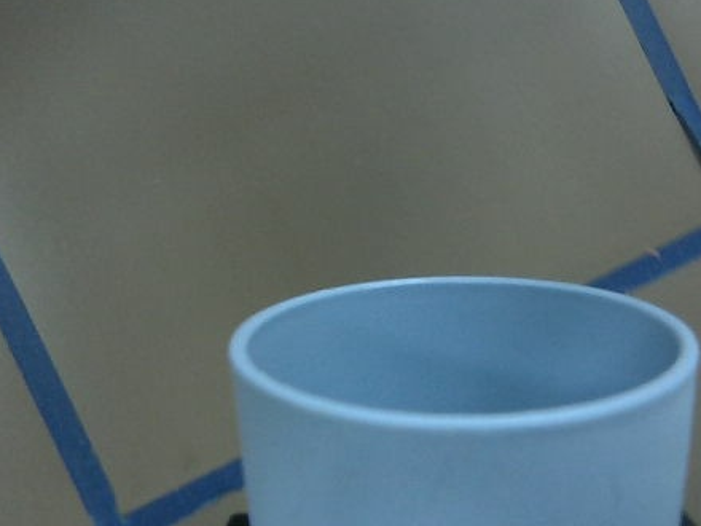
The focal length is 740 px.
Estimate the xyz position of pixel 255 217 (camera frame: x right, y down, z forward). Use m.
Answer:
(-0.031, -0.015, 0.247)

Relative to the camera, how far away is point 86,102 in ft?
0.807

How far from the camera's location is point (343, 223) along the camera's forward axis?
249 millimetres

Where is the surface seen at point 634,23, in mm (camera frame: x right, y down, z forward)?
(102, -86, 260)

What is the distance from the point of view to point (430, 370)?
0.181m

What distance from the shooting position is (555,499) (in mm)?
121

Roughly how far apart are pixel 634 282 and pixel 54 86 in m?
0.205

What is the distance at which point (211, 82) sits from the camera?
24.9 cm

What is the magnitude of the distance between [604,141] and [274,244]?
0.121 meters

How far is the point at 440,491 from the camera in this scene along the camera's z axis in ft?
0.376

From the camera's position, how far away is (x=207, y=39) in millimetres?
250

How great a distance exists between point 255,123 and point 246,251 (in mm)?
43

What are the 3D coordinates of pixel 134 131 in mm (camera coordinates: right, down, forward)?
(-70, -43, 246)

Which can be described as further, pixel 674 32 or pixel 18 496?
pixel 674 32

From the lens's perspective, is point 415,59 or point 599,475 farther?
point 415,59

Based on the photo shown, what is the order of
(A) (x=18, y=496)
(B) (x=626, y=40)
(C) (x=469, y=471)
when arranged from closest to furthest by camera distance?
(C) (x=469, y=471) < (A) (x=18, y=496) < (B) (x=626, y=40)

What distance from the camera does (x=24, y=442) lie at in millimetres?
239

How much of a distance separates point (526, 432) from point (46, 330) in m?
0.176

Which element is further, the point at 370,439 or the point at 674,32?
the point at 674,32

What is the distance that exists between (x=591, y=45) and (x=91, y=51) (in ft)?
0.558

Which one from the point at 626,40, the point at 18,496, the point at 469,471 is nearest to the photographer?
the point at 469,471

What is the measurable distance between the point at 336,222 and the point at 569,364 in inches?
3.75

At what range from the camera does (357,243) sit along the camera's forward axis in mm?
249
